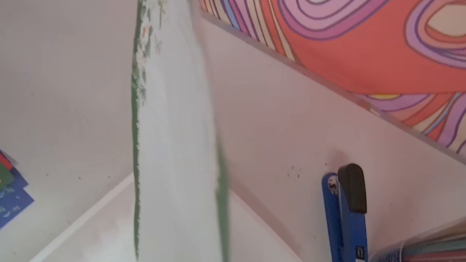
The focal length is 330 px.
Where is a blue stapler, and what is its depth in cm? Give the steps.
Pixel: (343, 186)
Edge pixels: (328, 229), (365, 224)
Apparent span = √((365 - 328)² + (229 - 224)²) = 37 px
Actual span ≈ 5.1 cm
Depth = focal length × actual span / apparent span = 330 × 5.1 / 37 = 45.5 cm
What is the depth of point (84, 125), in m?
0.44
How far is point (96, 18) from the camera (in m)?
0.53
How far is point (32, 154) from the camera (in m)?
0.41
